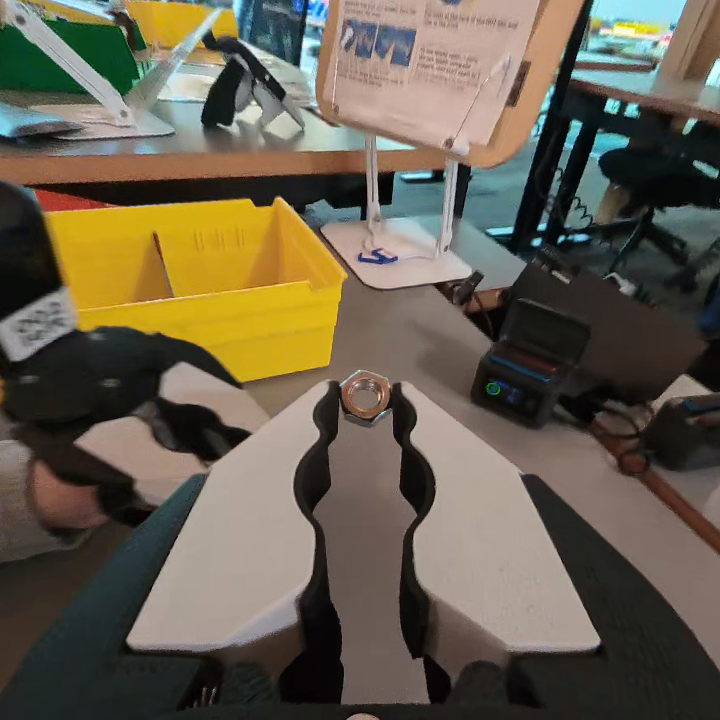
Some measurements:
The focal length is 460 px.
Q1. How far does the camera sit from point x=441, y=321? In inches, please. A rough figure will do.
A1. Around 22 inches

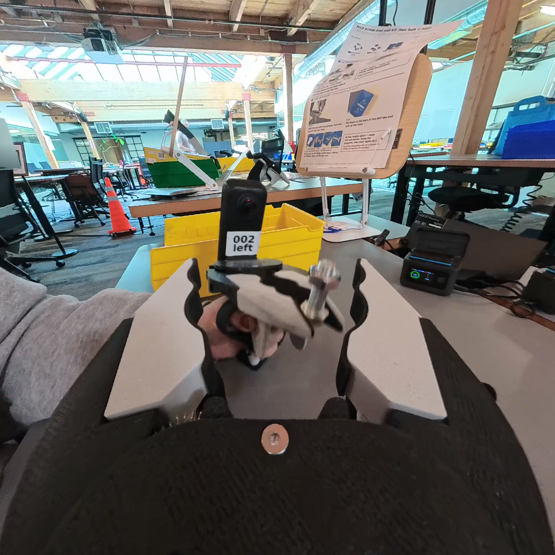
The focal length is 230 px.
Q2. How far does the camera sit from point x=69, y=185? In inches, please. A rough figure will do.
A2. Around 141 inches

